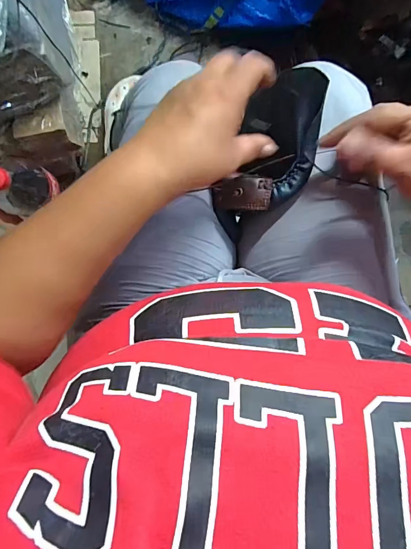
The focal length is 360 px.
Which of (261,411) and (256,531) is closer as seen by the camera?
(256,531)

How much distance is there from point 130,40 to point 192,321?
0.782m

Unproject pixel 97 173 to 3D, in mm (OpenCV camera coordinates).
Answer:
(-77, -72, 251)

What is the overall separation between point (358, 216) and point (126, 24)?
0.727 m

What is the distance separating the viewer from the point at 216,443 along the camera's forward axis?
151mm

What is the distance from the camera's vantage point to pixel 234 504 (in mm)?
142

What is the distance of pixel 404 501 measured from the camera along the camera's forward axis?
143 mm

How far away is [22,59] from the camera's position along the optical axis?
48.1 centimetres

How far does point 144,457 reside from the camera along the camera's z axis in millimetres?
147

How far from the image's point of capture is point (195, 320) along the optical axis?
0.794 ft

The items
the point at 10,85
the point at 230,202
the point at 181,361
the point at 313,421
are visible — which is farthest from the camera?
the point at 10,85

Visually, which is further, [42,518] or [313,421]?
[313,421]

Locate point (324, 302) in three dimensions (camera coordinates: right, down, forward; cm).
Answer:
(8.3, 1.9, 25.2)

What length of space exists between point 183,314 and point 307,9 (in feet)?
2.223

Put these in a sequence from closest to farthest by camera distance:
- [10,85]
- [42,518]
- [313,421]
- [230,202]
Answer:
1. [42,518]
2. [313,421]
3. [230,202]
4. [10,85]

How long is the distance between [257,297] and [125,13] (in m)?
0.819

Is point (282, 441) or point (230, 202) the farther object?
point (230, 202)

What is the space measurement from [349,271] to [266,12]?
23.24 inches

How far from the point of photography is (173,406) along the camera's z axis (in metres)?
0.160

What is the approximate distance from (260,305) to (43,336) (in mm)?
155

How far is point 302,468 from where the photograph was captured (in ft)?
0.487

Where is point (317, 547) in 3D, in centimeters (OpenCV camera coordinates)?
(4.1, 10.0, 13.7)

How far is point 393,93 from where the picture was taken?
757 mm
